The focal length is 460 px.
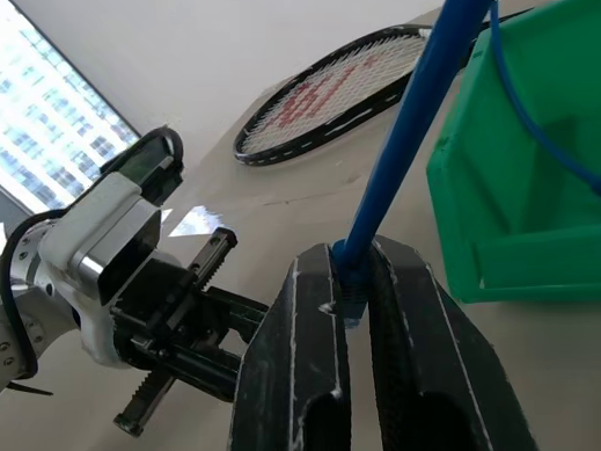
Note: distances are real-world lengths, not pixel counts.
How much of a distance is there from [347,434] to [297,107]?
2.021 feet

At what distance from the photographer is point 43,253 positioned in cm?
19.1

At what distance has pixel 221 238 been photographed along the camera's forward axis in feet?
0.86

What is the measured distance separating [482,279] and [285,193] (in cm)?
30.1

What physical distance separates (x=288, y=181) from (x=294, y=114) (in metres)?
0.17

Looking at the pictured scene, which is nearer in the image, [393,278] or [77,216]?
[393,278]

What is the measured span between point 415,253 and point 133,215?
152mm

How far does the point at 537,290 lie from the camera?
0.18 metres

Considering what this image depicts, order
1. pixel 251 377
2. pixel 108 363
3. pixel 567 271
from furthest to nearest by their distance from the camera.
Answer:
pixel 108 363 > pixel 567 271 > pixel 251 377

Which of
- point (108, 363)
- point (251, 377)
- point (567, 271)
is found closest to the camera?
point (251, 377)

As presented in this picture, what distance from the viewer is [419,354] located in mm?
62

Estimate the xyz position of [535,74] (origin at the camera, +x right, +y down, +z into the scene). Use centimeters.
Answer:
(13.9, -8.9, 26.2)

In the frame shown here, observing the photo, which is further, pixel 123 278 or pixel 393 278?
pixel 123 278

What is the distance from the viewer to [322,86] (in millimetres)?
647

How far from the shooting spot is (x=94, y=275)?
192mm

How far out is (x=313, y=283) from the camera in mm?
76

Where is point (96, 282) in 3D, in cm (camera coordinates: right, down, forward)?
(-8.6, 2.4, 19.4)

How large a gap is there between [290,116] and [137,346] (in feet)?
1.51

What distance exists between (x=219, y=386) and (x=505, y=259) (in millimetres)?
141

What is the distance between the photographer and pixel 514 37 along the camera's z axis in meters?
0.26

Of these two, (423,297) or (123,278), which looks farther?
(123,278)

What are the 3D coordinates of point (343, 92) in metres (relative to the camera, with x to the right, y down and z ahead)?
(0.055, -0.170, 0.576)

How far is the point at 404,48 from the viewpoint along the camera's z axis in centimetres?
54.9
